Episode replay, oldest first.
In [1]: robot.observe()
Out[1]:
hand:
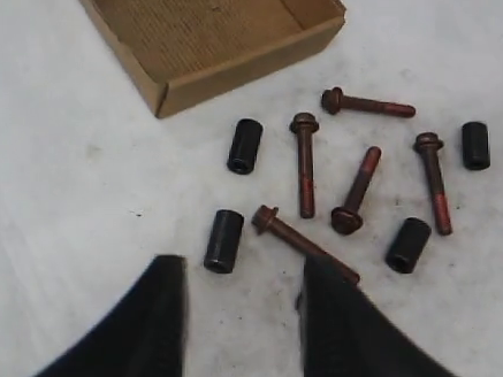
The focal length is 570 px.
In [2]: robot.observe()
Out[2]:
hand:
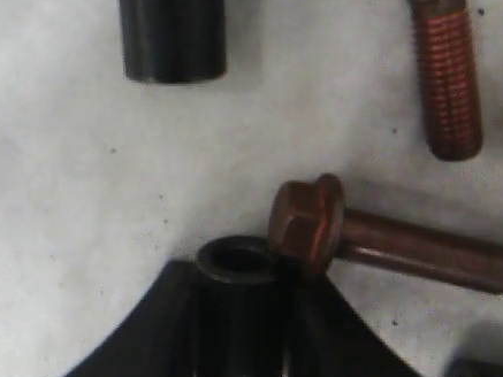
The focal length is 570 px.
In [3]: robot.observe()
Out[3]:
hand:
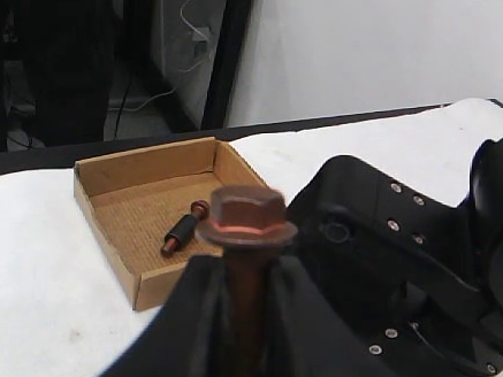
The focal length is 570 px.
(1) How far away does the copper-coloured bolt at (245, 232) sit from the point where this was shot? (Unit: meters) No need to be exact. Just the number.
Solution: 0.11
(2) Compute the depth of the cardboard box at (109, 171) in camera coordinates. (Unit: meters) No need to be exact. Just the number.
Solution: 0.54
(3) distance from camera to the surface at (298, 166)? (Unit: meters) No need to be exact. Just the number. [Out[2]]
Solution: 0.11
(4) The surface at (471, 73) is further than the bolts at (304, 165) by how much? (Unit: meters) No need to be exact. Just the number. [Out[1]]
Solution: 0.10
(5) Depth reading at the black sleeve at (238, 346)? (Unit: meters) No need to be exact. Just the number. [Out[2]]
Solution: 0.11
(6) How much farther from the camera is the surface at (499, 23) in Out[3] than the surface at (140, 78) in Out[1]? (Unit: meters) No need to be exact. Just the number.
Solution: 0.54
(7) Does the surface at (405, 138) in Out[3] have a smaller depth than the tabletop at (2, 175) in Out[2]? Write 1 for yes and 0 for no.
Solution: 0
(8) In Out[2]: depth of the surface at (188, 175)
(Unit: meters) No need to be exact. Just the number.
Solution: 0.11
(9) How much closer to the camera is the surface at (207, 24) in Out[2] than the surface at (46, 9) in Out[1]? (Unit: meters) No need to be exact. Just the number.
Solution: 0.28
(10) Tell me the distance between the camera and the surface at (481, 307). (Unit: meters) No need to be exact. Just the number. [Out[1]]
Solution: 0.37
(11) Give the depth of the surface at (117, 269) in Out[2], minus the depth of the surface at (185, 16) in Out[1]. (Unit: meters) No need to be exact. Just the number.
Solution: -0.28
